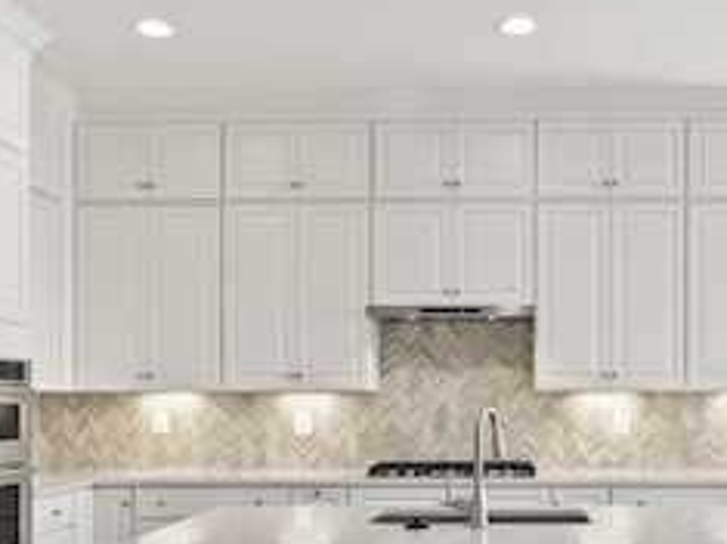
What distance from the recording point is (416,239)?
5.39 m

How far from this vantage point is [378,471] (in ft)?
17.2

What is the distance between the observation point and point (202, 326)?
5.55 metres

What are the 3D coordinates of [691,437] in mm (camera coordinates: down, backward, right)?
(910, -5323, 1811)

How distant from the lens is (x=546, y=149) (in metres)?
5.35

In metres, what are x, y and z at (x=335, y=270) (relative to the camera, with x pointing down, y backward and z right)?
(0.00, -5.45, -0.13)

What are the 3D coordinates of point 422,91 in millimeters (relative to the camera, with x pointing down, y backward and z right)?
(-922, -5349, 327)

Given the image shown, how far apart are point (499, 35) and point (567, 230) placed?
1.23m

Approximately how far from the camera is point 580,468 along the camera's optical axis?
17.7 ft

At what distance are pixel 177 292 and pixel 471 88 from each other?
189 centimetres

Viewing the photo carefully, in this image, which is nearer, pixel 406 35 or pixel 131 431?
pixel 406 35

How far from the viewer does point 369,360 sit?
17.7 ft

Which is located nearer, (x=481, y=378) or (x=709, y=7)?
(x=709, y=7)

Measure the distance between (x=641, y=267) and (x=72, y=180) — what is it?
10.1ft

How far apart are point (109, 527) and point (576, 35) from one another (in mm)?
3282

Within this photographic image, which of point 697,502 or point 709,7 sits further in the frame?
point 697,502

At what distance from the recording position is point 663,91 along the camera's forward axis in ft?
16.8

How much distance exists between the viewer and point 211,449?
18.8 feet

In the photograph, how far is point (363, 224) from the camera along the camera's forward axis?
5.45m

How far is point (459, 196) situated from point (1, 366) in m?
2.39

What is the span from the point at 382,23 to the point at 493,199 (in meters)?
1.31

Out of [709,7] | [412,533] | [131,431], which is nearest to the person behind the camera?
[412,533]

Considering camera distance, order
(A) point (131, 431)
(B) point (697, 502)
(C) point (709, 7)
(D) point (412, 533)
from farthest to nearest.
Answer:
(A) point (131, 431) > (B) point (697, 502) > (C) point (709, 7) > (D) point (412, 533)
